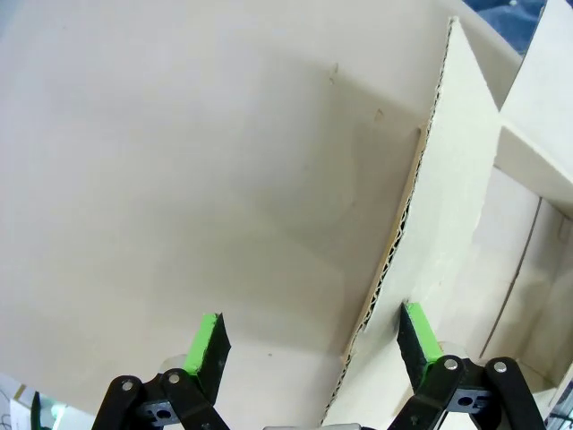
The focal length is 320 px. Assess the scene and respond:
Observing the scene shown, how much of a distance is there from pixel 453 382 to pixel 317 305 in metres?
0.226

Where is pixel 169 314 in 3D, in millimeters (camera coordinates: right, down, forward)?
(-106, 86, 274)

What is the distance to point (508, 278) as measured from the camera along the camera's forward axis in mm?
360

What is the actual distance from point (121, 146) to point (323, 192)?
0.583 feet

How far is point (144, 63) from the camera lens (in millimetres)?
229

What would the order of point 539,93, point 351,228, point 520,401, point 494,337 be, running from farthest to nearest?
point 494,337
point 351,228
point 539,93
point 520,401

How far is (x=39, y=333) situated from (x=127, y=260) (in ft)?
0.457

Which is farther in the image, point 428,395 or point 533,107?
point 533,107

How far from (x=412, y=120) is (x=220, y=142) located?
18.2 cm

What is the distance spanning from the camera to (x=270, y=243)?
28.2 cm

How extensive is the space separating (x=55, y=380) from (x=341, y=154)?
38.0 cm

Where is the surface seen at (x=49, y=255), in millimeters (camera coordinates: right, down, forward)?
(-215, 33, 239)

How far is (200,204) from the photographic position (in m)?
0.262

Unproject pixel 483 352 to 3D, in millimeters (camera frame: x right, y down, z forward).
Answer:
(281, 188, 375)

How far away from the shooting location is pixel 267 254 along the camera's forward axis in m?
0.284

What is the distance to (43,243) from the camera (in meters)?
0.236

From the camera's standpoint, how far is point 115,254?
0.253 metres

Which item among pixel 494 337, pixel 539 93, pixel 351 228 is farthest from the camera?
pixel 494 337

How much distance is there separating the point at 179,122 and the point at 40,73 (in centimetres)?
14.6

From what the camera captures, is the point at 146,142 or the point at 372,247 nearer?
the point at 146,142

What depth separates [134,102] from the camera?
23.4 cm

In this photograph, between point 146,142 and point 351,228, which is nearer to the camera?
point 146,142

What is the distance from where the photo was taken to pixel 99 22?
0.211 metres
